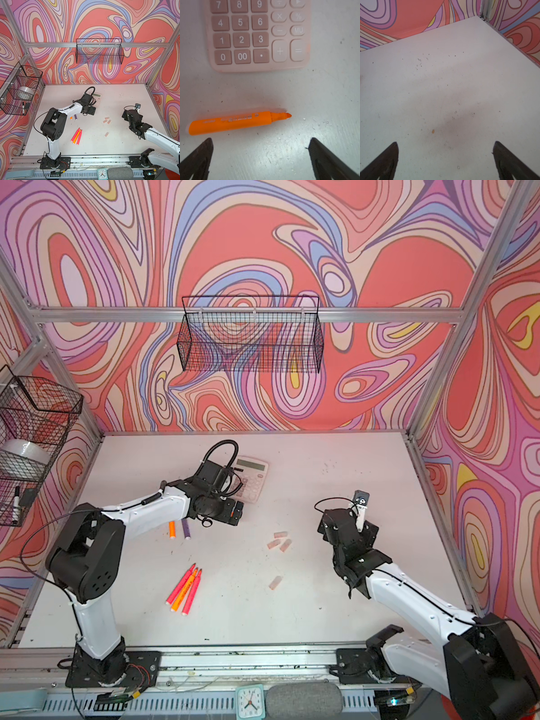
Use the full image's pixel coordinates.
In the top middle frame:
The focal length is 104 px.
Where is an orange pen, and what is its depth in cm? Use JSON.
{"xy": [230, 123], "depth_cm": 12.0}
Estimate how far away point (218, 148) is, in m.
0.13
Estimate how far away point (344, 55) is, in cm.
13.9
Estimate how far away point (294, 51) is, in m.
0.12
